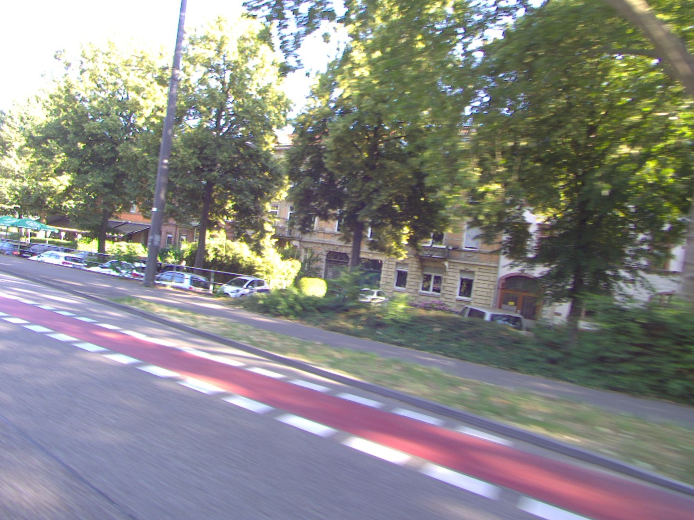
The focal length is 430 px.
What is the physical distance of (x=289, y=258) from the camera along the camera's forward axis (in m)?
36.1

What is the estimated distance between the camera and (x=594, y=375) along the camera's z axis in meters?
7.69

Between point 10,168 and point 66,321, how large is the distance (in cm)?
4765

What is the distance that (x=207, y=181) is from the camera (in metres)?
27.7

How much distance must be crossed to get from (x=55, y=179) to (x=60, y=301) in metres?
21.2

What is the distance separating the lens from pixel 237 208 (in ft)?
93.3

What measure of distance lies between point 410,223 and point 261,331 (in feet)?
55.9

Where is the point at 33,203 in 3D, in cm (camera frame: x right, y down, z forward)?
(-2104, -364, 2760)

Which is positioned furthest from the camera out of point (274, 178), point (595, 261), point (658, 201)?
point (274, 178)

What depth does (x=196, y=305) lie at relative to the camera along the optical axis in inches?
470

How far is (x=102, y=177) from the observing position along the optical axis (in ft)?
92.6

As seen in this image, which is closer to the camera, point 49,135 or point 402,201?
point 402,201

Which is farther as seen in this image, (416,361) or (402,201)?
(402,201)

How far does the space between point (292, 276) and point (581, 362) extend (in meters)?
27.4

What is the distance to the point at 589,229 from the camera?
17.3m

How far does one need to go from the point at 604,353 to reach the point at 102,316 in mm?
9880

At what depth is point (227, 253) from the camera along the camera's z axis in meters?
34.2

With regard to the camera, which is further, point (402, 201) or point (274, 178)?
point (274, 178)

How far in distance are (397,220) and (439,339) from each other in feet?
38.5

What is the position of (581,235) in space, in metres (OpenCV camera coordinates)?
(8.98, -0.89, 17.09)

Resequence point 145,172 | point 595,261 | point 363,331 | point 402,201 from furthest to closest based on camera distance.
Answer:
point 145,172 > point 402,201 > point 595,261 > point 363,331

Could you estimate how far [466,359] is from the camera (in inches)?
342

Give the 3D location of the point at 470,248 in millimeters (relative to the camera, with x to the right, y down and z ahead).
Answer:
(9274, -816, 33035)
